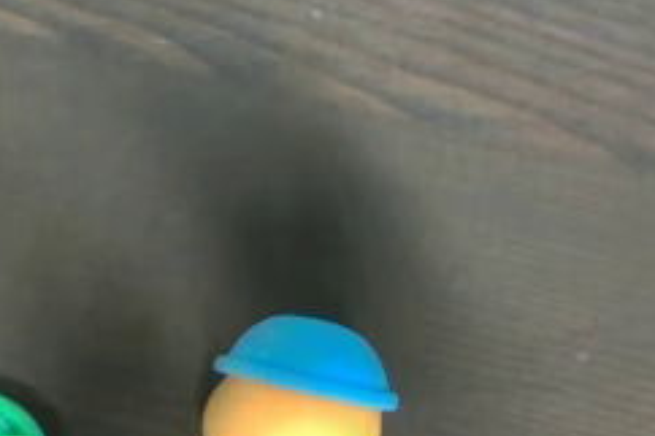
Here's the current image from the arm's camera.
**Question:** How long do you think the blue cap located at <296, 353> is in cm? No need to be exact. Digits only.
**Answer:** 4

**Question:** Tell me how far into the scene the blue cap located at <296, 353> sits, measured from the camera. (Unit: cm) No need to be exact. Digits only.
**Answer:** 25

